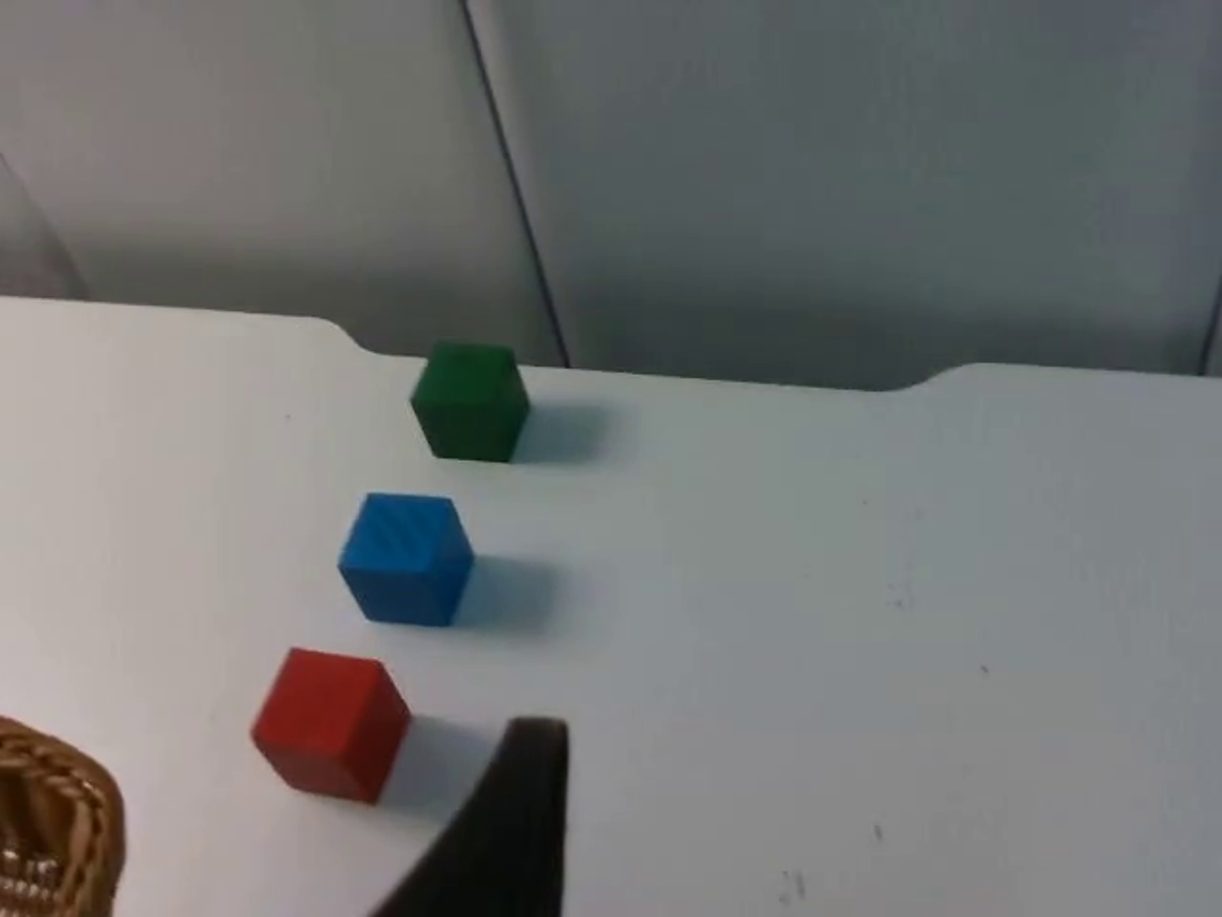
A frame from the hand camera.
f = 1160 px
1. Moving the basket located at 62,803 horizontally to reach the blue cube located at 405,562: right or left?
Right.
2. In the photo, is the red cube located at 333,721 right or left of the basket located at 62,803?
Right.
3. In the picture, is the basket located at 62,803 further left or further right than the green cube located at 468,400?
Left.
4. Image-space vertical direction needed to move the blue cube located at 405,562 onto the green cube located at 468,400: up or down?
Up.
